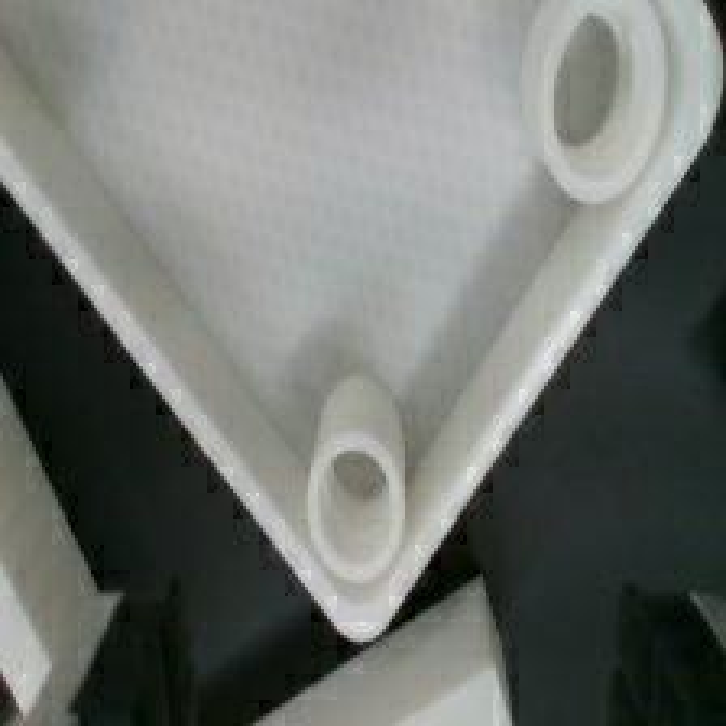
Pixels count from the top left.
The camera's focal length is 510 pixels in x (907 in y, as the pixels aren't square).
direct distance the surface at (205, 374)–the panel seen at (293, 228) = 4.3 centimetres
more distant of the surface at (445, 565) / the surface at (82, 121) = The surface at (445, 565)
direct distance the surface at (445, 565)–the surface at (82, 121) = 16.3 centimetres
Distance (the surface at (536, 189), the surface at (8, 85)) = 17.8 centimetres
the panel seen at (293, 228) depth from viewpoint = 18.1 centimetres
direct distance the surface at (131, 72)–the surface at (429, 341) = 11.5 centimetres
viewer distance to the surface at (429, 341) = 18.8 centimetres
